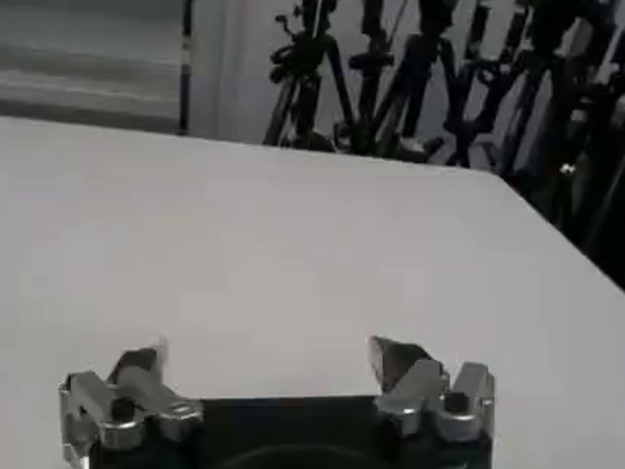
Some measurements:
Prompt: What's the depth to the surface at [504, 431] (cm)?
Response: 28.0 cm

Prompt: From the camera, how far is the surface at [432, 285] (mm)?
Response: 411 mm

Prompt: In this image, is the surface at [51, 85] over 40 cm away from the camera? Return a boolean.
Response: True

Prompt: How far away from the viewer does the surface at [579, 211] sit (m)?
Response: 1.323 m

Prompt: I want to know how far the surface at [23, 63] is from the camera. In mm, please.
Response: 1221 mm

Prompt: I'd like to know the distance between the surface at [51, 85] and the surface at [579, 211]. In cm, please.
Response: 128.8 cm

